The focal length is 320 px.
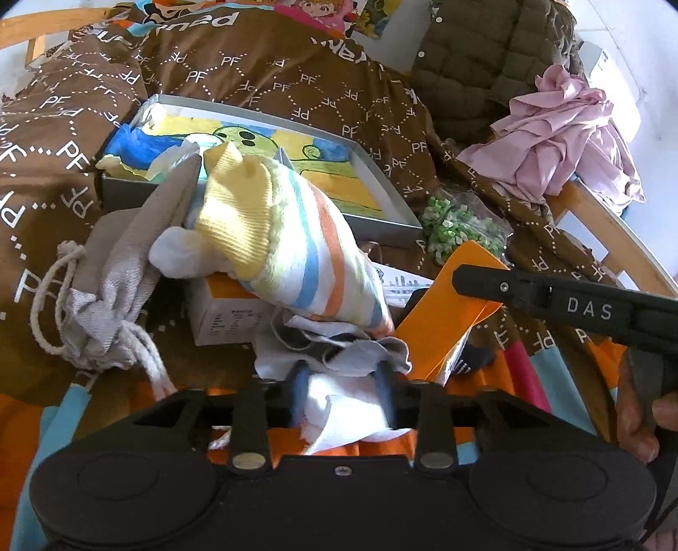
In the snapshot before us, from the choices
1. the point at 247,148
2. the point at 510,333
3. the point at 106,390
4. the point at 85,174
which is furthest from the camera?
the point at 247,148

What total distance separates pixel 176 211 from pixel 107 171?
0.13 metres

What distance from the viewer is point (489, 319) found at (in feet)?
1.12

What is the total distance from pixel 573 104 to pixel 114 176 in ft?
2.85

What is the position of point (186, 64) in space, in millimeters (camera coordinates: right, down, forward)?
(-265, -370, 421)

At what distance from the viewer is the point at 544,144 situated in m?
0.54

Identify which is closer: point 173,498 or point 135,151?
point 173,498

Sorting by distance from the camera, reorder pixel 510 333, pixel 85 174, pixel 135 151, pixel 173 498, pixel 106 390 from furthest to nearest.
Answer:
pixel 510 333 → pixel 135 151 → pixel 85 174 → pixel 106 390 → pixel 173 498

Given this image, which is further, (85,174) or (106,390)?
(85,174)

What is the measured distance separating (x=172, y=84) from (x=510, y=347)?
618 millimetres

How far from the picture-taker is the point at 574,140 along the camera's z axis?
1.686ft

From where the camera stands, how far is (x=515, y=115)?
0.62 m

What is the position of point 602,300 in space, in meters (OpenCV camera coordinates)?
(0.100, 0.008, 0.090)

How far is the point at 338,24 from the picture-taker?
0.87 metres

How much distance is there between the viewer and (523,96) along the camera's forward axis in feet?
1.96

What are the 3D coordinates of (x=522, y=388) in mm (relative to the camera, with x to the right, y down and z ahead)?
(184, 111, 267)

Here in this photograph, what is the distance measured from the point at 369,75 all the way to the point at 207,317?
67.4cm

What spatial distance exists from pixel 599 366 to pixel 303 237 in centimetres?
37.1

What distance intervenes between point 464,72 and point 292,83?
0.53 metres

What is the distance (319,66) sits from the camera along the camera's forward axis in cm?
57.7

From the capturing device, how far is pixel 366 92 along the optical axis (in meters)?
0.61

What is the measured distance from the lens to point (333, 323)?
18.2 cm

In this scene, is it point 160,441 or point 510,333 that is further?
point 510,333
